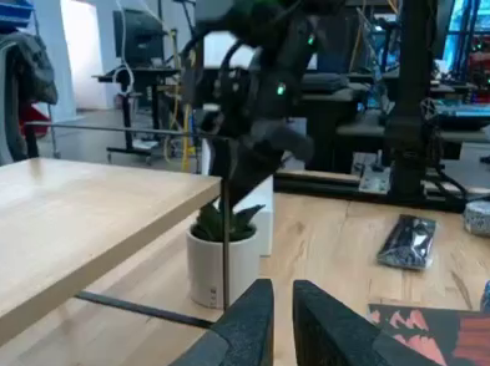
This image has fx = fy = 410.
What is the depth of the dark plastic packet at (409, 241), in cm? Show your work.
Real size ≈ 5.6 cm
Endpoints: (388, 238), (431, 246)
Size in pixels = √((431 - 388)² + (246 - 238)²) = 44 px
Distance = focal length × real size / size in pixels = 410 × 5.6 / 44 = 52.2 cm
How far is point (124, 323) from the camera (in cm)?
38.3
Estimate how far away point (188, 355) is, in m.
0.065
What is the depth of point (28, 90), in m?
1.789
